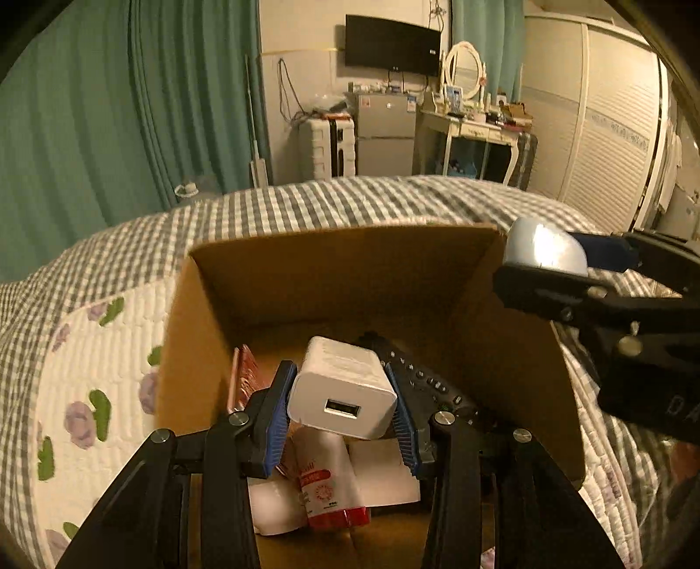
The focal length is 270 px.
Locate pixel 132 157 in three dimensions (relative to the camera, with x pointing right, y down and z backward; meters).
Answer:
(-1.342, -0.918, -1.170)

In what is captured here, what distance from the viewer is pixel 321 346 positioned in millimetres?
114

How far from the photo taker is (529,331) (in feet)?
0.468

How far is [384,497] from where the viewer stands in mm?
142

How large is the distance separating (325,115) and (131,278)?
4.817 ft

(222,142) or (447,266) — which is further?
(222,142)

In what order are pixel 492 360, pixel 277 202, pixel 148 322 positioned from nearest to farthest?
1. pixel 492 360
2. pixel 148 322
3. pixel 277 202

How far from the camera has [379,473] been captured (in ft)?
0.500

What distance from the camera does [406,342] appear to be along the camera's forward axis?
230mm

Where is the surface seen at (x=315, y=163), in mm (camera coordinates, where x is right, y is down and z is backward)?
(-141, -803, -1444)

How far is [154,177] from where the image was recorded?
1.484 m

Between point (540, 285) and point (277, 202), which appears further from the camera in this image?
point (277, 202)

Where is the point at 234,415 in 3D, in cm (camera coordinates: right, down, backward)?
(-3.4, 3.7, -7.7)

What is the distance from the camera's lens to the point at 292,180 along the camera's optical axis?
189.7 centimetres

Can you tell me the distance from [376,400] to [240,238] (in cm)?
11.9

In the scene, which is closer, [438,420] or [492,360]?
[438,420]

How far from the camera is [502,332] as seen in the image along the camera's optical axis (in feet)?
0.560

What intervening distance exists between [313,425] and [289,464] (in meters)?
0.089

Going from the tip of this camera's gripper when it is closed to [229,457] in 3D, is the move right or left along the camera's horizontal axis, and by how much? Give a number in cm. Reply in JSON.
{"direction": "left", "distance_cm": 2.9}

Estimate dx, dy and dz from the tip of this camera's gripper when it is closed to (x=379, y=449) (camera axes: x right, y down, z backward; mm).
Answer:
(27, 68, -31)

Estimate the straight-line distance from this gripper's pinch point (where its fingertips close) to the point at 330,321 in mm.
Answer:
111

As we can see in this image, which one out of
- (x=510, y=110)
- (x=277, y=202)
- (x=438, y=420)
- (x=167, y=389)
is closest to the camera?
(x=438, y=420)

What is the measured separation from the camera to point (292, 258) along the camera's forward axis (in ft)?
0.559

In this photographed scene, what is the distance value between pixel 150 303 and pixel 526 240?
0.330 m

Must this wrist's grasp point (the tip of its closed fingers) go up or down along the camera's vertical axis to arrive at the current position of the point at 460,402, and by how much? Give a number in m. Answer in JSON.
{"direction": "down", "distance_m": 0.036}

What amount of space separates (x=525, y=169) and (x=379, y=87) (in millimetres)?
1388

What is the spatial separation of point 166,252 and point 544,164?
8.347ft
